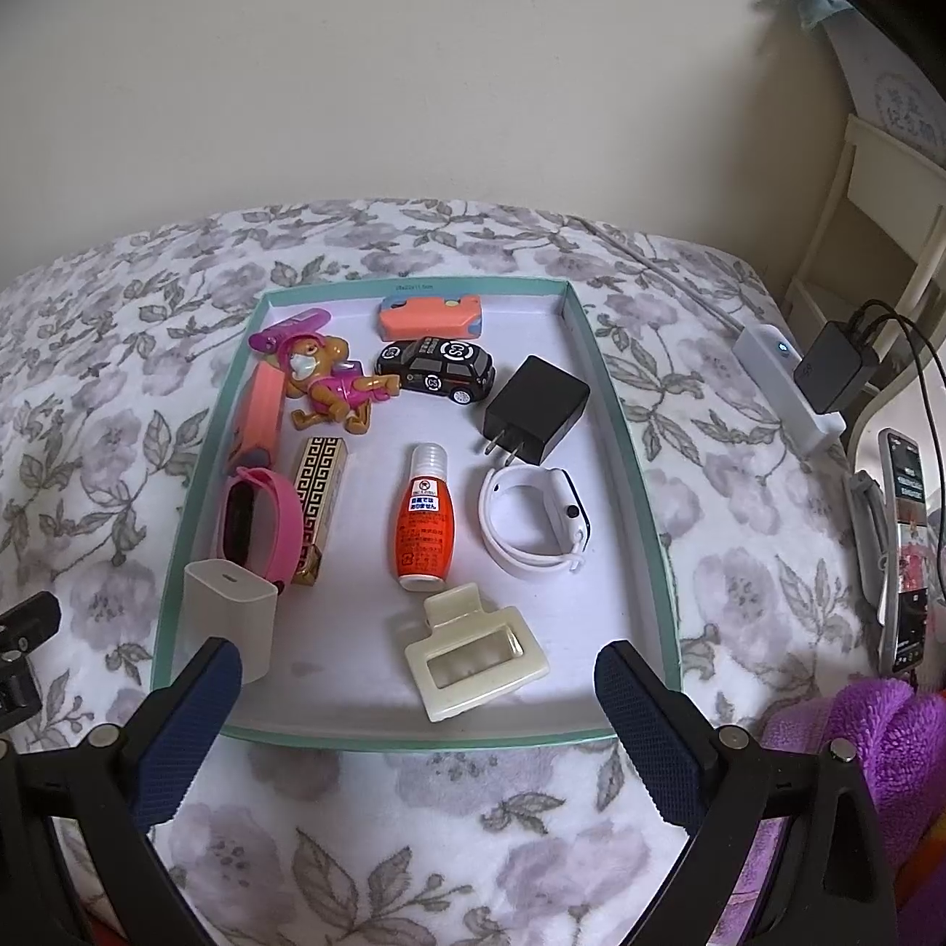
**If the orange bottle at (424, 533) slides right in the image, does the sideways gap between it and the white power strip get smaller?**
yes

**In a NumPy image array indexed as img[row, col] with row 0 at the top, is the row index of the white power strip larger than that of the white smartwatch?**
no

**A tray lid slides in from the camera's right side. Which is hidden first: the orange bottle at (424, 533) or the white power strip?**
the white power strip

